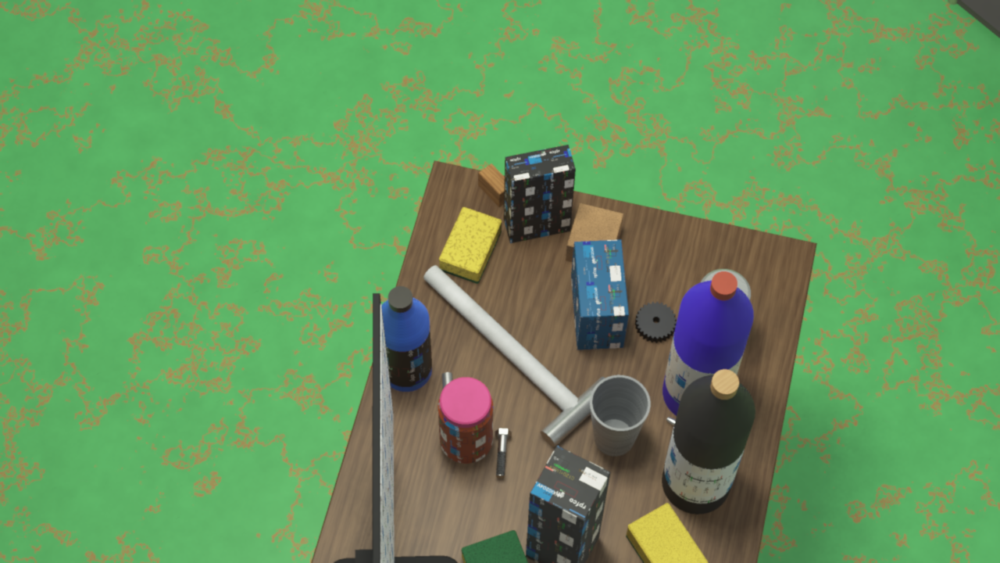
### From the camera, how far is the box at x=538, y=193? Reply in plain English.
Its depth is about 2.34 meters.

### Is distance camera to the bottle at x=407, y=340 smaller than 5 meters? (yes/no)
Yes

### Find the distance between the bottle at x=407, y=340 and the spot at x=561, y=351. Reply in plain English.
It's about 0.25 meters.

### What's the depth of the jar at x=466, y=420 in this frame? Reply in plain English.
It's roughly 2.18 meters from the lens.

